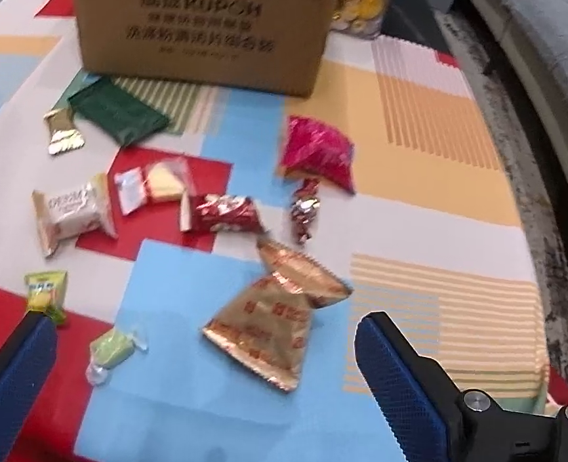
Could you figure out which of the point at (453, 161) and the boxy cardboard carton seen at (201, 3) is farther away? point at (453, 161)
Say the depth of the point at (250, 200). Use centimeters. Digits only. 28.8
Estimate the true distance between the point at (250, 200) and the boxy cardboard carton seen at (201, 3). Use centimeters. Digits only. 17.1
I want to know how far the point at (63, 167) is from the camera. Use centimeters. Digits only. 29.3
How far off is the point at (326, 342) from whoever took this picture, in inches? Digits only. 10.3
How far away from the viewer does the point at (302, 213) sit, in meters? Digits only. 0.293
